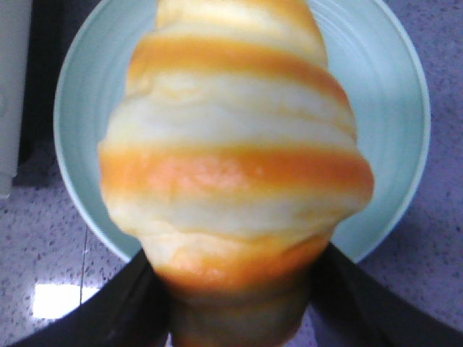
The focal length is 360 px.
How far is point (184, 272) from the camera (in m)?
0.08
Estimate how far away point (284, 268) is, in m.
0.08
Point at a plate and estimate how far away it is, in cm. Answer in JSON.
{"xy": [373, 57], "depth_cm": 20.4}
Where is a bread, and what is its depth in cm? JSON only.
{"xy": [235, 169], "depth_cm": 7.2}
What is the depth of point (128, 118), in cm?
8.1
